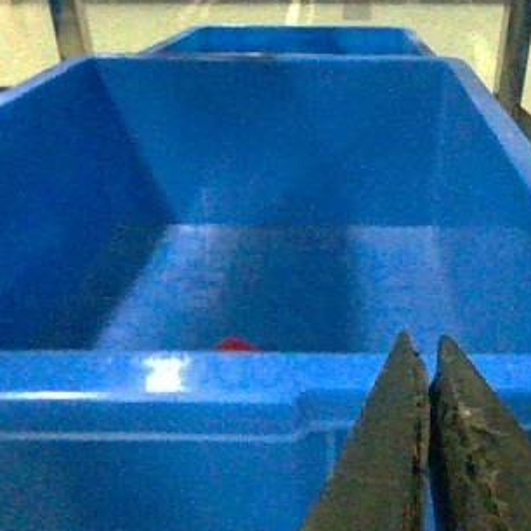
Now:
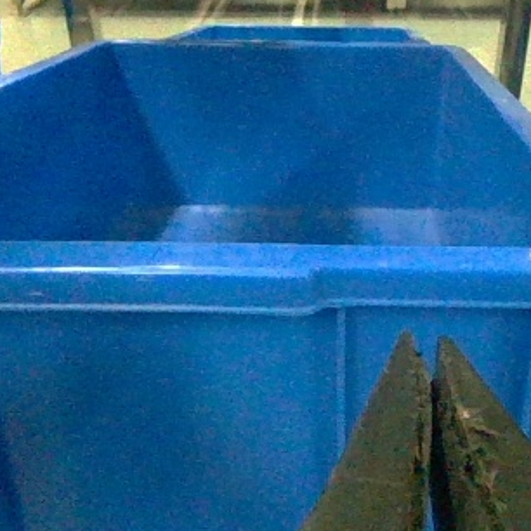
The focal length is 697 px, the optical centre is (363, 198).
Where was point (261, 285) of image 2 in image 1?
[238, 415]
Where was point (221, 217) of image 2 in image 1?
[212, 240]
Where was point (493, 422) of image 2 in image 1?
on the gripper
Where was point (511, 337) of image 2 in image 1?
hidden
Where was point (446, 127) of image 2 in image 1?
[447, 145]
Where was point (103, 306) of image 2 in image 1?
[60, 436]
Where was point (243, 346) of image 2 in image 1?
[222, 467]
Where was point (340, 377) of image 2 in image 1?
hidden
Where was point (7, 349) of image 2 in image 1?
out of view
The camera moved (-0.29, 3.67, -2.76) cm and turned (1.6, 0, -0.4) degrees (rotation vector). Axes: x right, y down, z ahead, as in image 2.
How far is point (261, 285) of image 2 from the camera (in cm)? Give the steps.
In image 1: (238, 415)
Lens distortion: small
Corrected for the turn = (238, 415) rotated by (-1.6, 0, 0.4) degrees = (235, 436)
Disparity in y = 436 - 285 = 151 px
Pixels from centre = 436 - 198 = 238 px
Depth = (focal length · move down - pixels from centre · move ahead) / disparity = (697 · 3.67 - 238 · (-2.76)) / 151 = (2557.99 - (-656.88)) / 151 = 3214.87 / 151 = 21.3 cm
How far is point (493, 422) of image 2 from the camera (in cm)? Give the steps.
In image 1: it moves with the camera, so can't triangulate
Estimated depth ≈ 7.9 cm
